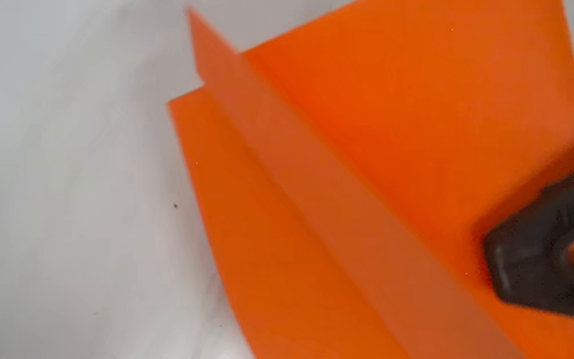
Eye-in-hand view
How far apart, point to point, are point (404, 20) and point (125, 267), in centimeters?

11.3

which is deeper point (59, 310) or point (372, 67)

point (59, 310)

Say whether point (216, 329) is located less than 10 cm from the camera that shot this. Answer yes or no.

no

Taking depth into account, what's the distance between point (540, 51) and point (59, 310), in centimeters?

15.1

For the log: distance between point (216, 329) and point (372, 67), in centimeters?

10.0

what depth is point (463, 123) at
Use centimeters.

10.9

